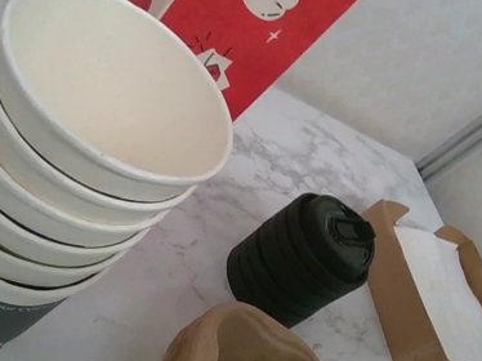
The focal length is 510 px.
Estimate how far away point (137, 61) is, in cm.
20.7
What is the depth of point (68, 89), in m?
0.21
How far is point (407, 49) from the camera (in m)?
0.73
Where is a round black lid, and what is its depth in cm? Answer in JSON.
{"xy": [338, 235], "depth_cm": 39.8}
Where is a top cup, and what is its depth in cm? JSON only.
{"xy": [101, 87], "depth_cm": 21.2}
